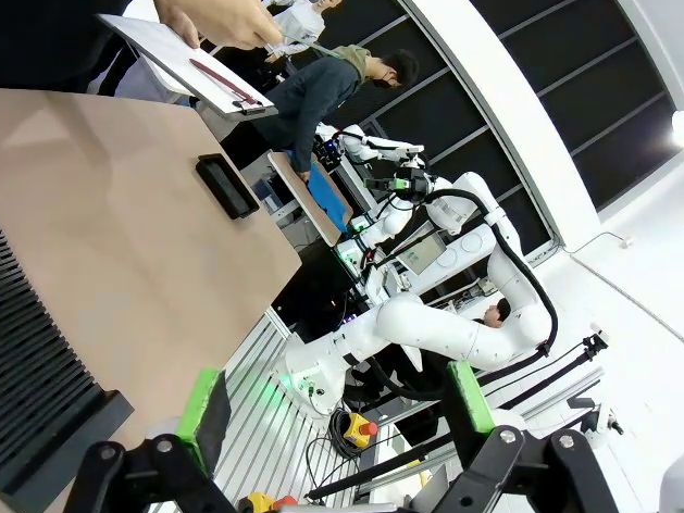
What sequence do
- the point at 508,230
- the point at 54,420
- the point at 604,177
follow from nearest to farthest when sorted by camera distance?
the point at 54,420 < the point at 508,230 < the point at 604,177

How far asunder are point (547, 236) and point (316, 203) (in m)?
3.85

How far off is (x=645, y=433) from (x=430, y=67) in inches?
170.46

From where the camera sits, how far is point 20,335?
29.7 centimetres

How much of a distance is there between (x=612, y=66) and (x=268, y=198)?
479.0 cm

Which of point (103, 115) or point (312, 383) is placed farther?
point (312, 383)

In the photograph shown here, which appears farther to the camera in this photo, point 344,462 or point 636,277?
point 636,277

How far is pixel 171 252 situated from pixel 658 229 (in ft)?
15.18

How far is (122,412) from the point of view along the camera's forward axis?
0.34 m

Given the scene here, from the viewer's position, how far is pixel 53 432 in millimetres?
272

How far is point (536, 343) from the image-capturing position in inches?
34.35

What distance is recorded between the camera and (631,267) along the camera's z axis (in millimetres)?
3228

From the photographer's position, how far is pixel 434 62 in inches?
169.49

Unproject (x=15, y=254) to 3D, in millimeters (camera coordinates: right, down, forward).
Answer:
(-389, -4, 356)

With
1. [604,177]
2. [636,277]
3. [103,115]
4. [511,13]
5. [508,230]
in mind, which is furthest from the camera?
[604,177]

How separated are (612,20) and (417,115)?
3189 millimetres

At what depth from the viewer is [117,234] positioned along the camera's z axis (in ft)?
1.81

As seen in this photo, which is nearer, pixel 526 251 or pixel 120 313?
pixel 120 313

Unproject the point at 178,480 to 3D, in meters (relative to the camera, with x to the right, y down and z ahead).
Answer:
(-0.041, 0.057, 0.083)

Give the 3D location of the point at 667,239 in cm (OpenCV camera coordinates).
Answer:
(334.8, -19.1, 307.1)

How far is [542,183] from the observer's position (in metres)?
4.36

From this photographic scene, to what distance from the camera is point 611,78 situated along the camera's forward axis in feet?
12.86

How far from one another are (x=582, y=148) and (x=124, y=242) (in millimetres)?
5203
